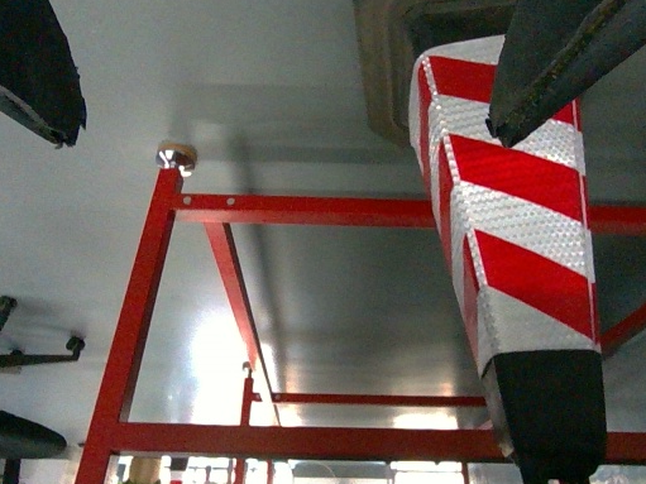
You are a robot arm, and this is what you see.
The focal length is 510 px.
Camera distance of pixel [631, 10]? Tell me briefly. The distance between the lens and pixel [631, 10] is 0.065 meters.
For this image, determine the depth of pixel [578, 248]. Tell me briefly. From the viewpoint of this photo, pixel [578, 248] is 0.532 meters away.
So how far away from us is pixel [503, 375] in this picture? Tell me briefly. The range from the camera to pixel [503, 375] is 0.496 meters.
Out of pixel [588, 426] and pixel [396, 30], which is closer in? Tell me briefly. Looking at pixel [588, 426] and pixel [396, 30], the camera sits closer to pixel [588, 426].
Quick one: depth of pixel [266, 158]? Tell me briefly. The estimated depth of pixel [266, 158] from the camera is 1.030 meters.
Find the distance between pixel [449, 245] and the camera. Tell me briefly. The distance from the camera to pixel [449, 245] is 0.647 meters.
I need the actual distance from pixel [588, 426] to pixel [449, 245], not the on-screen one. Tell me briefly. distance from pixel [588, 426] to pixel [449, 245] is roughly 0.262 meters
